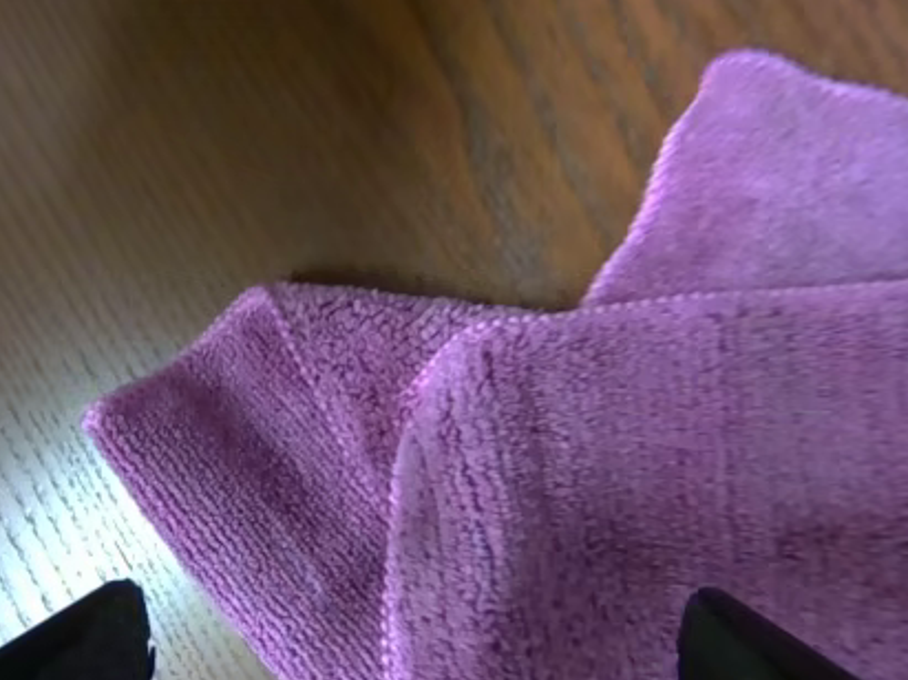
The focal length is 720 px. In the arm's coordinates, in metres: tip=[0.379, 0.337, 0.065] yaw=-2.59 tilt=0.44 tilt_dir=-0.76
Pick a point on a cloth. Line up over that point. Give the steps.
Cloth: pixel (451, 482)
Where the gripper would land: (434, 564)
Gap right in the image ~ 0.003 m
Gap up in the image ~ 0.016 m
Image right, in the arm's axes = (cos(yaw), sin(yaw)) = (cos(-2.59), sin(-2.59)) = (-0.852, -0.524)
Image up, in the arm's axes = (-sin(yaw), cos(yaw)) = (0.524, -0.852)
Move = gap right * image right + gap up * image up = 0.003 * (-0.852, -0.524) + 0.016 * (0.524, -0.852) = (0.006, -0.015) m
Target = tip + move = (0.379, 0.337) + (0.006, -0.015) = (0.385, 0.322) m
Distance to move = sqrt(0.006**2 + (-0.015)**2) = 0.016 m
Lined up before the move (within 0.02 m)? 0.016 < 0.02, so yes
